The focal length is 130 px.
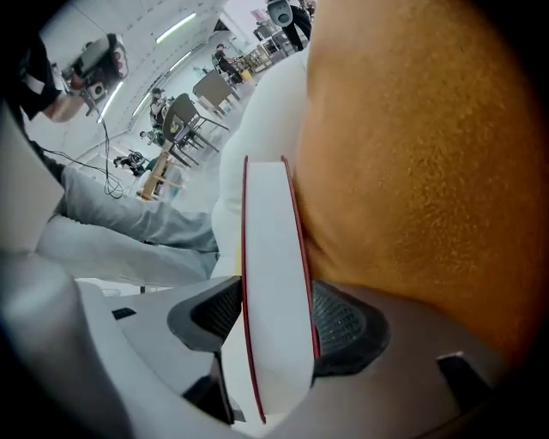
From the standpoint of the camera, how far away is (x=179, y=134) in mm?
1186

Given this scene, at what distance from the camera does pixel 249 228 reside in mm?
104

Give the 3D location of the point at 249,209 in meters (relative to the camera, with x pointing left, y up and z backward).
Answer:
(0.021, 0.004, -0.109)

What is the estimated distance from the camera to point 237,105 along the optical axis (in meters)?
1.848

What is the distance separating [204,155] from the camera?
1.550m

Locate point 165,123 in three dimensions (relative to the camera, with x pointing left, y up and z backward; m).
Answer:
(1.013, 0.857, -0.853)

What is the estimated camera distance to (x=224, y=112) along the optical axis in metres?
2.024

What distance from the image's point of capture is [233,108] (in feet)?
6.162

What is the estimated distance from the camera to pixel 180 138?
1.108 metres

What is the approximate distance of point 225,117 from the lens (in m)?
1.887

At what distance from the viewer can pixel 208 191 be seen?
1.104m

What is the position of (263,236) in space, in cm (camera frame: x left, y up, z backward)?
(0.8, -1.7, -10.2)
